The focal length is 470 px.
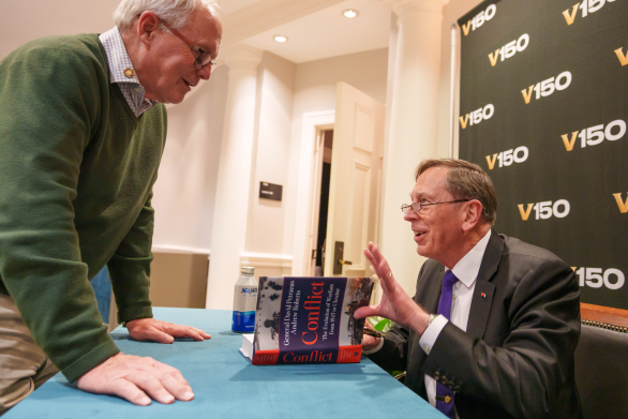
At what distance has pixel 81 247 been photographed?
45.6 inches

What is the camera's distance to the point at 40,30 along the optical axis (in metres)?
5.35

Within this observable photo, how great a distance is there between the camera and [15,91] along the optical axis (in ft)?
3.04

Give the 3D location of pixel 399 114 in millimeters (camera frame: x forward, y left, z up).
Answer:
(3465, -643, 715)

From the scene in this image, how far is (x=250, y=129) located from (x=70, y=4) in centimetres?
211

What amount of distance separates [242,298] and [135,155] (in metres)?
0.52

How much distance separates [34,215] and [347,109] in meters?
3.54

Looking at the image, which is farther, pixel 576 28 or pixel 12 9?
pixel 12 9

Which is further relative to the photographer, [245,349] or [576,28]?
[576,28]

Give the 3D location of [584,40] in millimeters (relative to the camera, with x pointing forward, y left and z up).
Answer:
(1965, -1178, 737)

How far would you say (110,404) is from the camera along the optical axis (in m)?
0.74

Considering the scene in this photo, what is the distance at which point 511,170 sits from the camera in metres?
2.30

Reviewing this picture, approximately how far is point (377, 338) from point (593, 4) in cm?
172

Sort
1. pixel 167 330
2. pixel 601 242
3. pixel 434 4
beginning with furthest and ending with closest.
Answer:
pixel 434 4 → pixel 601 242 → pixel 167 330

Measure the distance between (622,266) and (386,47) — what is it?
3.66 meters

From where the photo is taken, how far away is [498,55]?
249cm

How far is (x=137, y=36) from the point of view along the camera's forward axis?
3.78 feet

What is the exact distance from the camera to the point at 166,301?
5134 millimetres

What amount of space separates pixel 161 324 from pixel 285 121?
430cm

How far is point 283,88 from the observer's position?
17.7ft

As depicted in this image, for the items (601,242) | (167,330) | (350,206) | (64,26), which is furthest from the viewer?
(64,26)

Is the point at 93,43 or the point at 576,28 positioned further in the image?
the point at 576,28

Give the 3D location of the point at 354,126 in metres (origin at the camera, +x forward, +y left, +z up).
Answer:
(4.31, -0.38, 0.77)
